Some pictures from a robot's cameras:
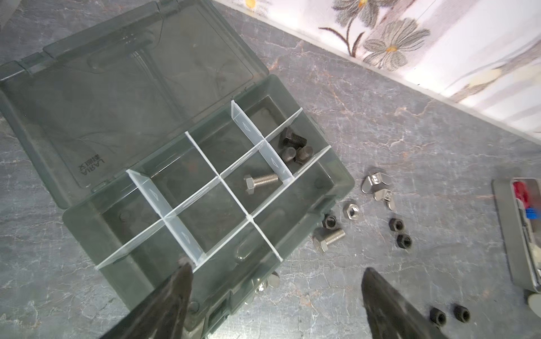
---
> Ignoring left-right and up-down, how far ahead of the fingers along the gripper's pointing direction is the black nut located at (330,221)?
17.3 centimeters.
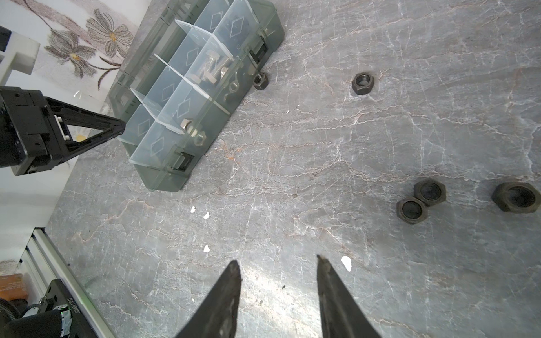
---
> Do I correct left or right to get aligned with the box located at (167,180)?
Left.
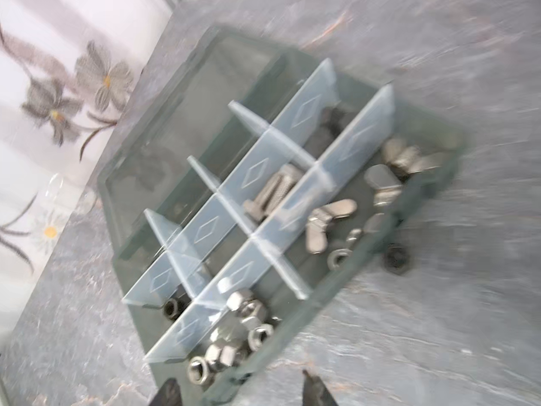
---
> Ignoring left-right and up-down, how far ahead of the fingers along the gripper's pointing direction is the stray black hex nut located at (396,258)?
12.6 centimeters.
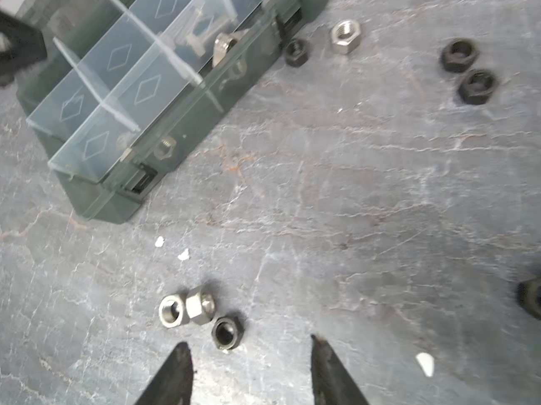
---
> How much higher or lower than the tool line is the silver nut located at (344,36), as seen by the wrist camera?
9.4 centimeters up.
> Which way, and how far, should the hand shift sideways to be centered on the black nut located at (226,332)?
1.6 centimeters left.
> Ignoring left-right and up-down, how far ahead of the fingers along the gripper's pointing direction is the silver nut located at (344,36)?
22.8 centimeters.
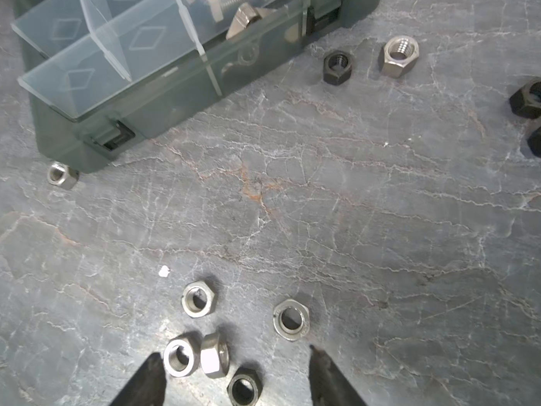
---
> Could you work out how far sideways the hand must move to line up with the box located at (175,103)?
4.5 centimeters left.
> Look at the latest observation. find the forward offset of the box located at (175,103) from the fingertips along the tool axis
16.8 centimeters.
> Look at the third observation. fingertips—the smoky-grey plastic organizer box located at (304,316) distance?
13.2 centimeters.
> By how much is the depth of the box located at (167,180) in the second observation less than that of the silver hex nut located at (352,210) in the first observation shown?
4.5 centimeters.
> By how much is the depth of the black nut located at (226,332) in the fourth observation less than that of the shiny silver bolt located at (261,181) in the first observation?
5.8 centimeters.
